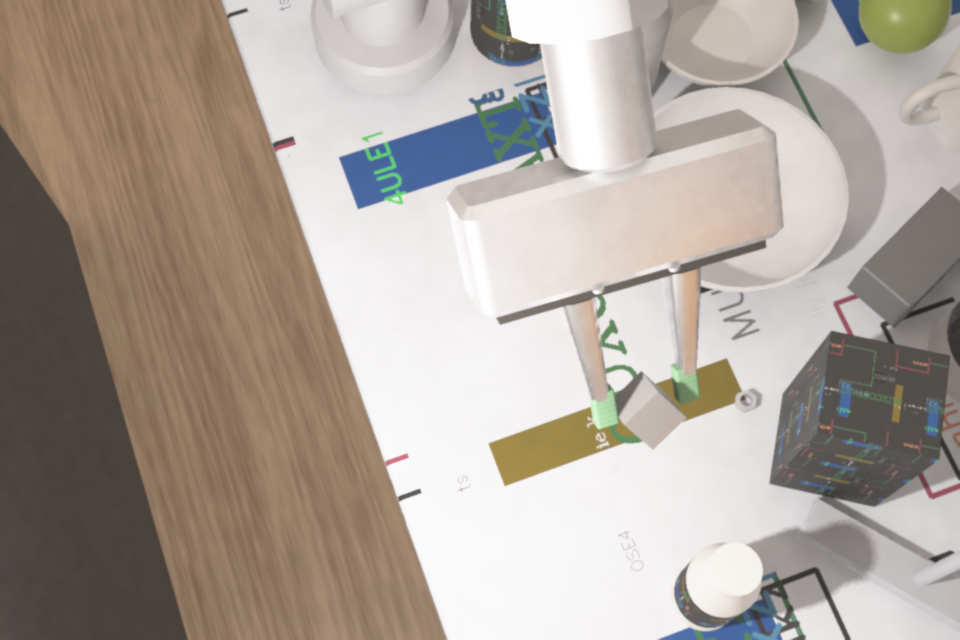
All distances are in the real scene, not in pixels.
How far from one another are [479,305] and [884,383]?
33.1 cm

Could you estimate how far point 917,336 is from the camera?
90.7 cm

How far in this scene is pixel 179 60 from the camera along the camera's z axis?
171.1cm

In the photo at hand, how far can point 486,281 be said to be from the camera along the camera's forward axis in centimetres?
52.4

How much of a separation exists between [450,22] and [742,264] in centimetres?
27.5

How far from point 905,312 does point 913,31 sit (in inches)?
8.40

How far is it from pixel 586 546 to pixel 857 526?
176mm

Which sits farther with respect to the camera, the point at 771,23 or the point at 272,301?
the point at 272,301

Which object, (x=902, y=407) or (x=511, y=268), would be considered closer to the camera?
(x=511, y=268)

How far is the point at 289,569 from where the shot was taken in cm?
148.0

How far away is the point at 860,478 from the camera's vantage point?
2.663 feet

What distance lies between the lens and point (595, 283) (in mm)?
537

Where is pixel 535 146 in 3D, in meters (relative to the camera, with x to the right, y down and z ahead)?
(0.041, -0.127, 0.956)

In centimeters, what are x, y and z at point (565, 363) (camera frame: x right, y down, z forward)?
(5.9, 3.0, 89.7)

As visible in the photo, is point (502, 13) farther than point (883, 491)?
Yes

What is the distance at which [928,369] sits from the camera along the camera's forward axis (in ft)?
2.505

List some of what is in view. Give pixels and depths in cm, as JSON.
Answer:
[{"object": "block", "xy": [647, 410], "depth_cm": 57.8}]

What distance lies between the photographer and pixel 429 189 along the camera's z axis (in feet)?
3.092
